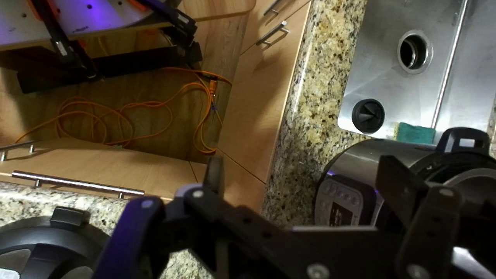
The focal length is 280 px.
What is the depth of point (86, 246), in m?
0.371
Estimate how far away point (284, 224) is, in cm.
49.4
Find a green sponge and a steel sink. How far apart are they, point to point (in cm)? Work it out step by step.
Green sponge: pixel (415, 133), depth ~ 76.4 cm
Steel sink: pixel (372, 78), depth ~ 73.8 cm
Offset across the image ~ 19.3 cm
Depth offset = 76.4 - 73.8 = 2.6 cm
Distance = sqrt(offset across the image**2 + depth offset**2) = sqrt(19.3**2 + 2.6**2) = 19.5 cm
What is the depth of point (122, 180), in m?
0.570
